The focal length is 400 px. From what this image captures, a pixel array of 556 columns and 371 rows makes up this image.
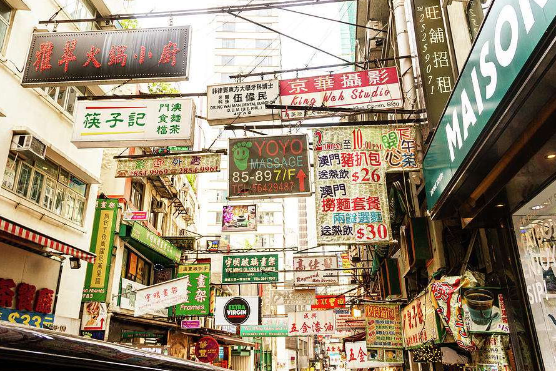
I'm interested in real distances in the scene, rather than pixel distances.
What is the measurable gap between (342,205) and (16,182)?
342 inches

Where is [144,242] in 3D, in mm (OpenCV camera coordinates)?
(-6217, 2665, 18541)

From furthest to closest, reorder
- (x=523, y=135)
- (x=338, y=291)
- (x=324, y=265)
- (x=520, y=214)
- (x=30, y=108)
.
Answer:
(x=338, y=291) → (x=324, y=265) → (x=30, y=108) → (x=520, y=214) → (x=523, y=135)

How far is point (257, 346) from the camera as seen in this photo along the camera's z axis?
138 feet

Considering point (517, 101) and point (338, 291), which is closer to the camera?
point (517, 101)

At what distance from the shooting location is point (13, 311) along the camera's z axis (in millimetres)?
10042

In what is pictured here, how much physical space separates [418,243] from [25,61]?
10.0 meters

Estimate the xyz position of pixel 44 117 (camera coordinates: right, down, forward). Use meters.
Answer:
(-7.01, -2.04, 11.95)

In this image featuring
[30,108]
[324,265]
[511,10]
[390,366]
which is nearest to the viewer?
[511,10]

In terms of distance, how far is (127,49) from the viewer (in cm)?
872

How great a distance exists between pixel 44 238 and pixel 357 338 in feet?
52.2

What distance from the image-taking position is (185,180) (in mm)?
29589

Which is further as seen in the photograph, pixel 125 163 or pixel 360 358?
pixel 360 358

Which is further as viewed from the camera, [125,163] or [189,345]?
[189,345]

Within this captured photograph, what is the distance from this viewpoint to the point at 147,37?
8817mm

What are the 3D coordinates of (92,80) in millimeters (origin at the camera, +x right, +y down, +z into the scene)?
(-3959, -2243, 8475)

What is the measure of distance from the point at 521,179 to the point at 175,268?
70.7ft

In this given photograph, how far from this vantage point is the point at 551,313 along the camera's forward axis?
4717 mm

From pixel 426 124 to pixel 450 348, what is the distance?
468 centimetres

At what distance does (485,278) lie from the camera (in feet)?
22.4

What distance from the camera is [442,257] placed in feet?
29.0

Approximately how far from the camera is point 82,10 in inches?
576

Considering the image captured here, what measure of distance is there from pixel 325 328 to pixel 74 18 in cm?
1765
